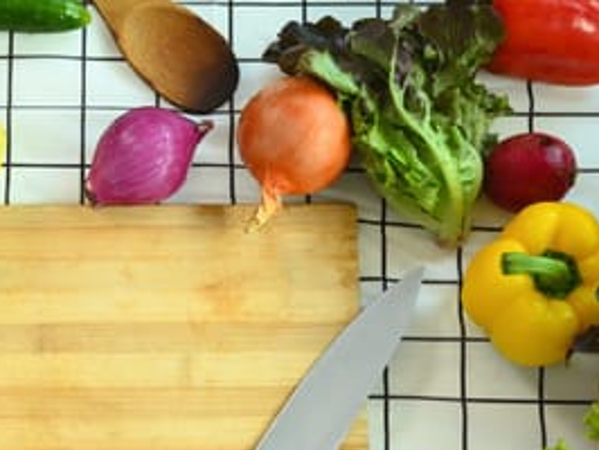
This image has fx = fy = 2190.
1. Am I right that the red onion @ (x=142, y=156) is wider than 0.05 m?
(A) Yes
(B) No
A
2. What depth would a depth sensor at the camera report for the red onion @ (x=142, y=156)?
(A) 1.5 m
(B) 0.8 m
A
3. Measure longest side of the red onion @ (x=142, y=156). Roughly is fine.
0.1 m
